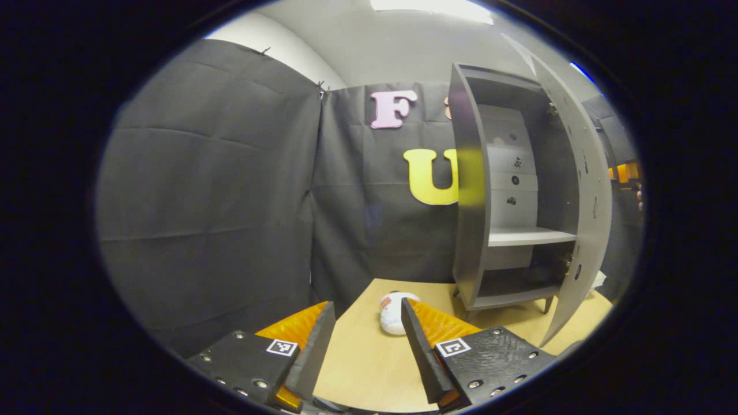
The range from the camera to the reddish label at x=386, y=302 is 54.8 cm.
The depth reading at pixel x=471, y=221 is 52.3 cm.
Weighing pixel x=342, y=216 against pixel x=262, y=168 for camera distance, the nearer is pixel x=262, y=168.
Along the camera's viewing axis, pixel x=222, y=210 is 54.8 cm out.
